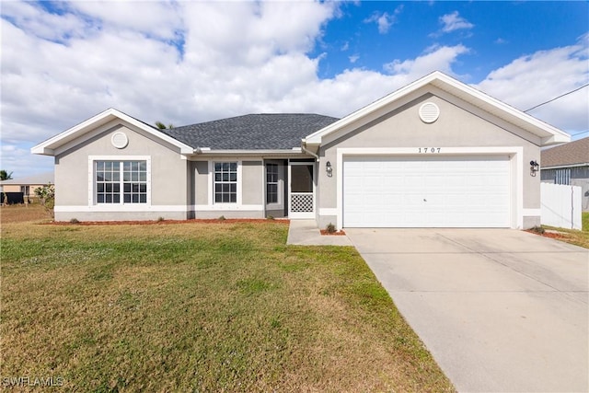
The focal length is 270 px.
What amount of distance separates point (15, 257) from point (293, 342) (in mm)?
7056

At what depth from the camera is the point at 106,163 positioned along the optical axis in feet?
37.6

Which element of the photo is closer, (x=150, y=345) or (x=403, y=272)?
(x=150, y=345)

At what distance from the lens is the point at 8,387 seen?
222 cm

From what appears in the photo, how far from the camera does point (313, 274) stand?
191 inches

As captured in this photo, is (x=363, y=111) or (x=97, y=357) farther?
(x=363, y=111)

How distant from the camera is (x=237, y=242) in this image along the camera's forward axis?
7.36 meters

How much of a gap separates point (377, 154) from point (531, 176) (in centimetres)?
513

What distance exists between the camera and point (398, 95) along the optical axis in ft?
28.6

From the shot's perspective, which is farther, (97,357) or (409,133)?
(409,133)

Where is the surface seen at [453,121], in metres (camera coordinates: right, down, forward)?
(5.44, -2.58, 9.09)

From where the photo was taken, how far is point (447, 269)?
17.0 ft

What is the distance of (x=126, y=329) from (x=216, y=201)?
9.13 metres

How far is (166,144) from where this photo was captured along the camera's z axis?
11.3m

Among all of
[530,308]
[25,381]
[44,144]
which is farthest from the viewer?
[44,144]

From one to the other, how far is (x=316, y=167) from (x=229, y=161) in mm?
3879

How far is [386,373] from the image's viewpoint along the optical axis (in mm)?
2355

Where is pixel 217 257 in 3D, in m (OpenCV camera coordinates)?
(-1.72, 1.36, 5.95)

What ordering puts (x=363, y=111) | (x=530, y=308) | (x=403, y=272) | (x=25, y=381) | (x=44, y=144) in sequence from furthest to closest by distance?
(x=44, y=144) → (x=363, y=111) → (x=403, y=272) → (x=530, y=308) → (x=25, y=381)

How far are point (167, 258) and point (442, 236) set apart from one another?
7.57 meters

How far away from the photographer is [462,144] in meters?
9.09

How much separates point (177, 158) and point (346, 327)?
10466mm

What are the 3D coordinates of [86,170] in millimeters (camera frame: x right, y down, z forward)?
(-8861, -1100, 11336)
